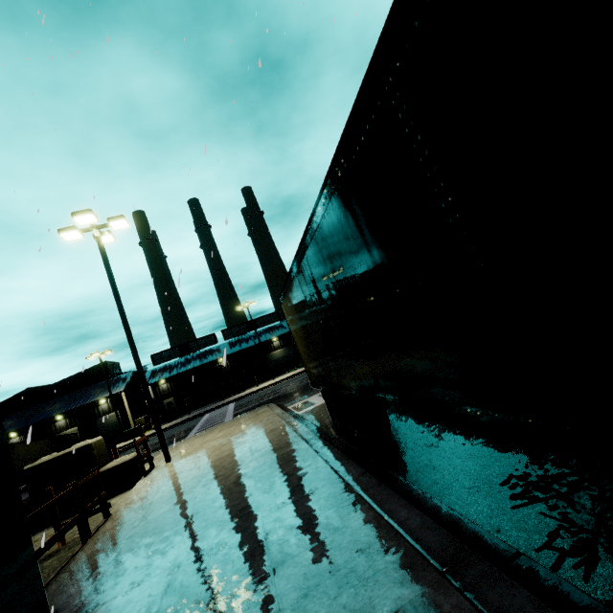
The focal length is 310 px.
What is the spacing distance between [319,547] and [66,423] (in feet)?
160

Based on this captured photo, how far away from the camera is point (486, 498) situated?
341cm

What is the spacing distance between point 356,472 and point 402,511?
137 centimetres

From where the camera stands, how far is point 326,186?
3.76m

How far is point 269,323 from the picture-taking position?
56688 mm

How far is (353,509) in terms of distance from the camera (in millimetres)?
3719

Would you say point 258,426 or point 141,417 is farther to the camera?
point 141,417

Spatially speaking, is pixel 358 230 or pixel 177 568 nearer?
pixel 358 230

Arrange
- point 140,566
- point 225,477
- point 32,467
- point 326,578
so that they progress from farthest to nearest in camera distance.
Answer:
1. point 32,467
2. point 225,477
3. point 140,566
4. point 326,578

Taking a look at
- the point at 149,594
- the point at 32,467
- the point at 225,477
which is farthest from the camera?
the point at 32,467

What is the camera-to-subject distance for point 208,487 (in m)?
6.73

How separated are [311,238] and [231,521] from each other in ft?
14.7

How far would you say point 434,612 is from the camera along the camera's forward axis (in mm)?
2115

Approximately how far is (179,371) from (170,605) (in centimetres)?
4421

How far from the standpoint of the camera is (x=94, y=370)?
136 feet

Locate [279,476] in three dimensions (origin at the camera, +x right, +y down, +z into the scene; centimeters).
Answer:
(-51, 317, 571)

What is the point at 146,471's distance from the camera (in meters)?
10.5

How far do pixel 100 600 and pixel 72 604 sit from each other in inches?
21.1

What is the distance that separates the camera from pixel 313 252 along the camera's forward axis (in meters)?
4.91

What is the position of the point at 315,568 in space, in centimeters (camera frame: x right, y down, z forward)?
(9, 255, 298)

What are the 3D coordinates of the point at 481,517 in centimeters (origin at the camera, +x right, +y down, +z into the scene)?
(180, 218, 316)

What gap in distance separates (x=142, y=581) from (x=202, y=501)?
80.1 inches

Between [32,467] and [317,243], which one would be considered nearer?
[317,243]
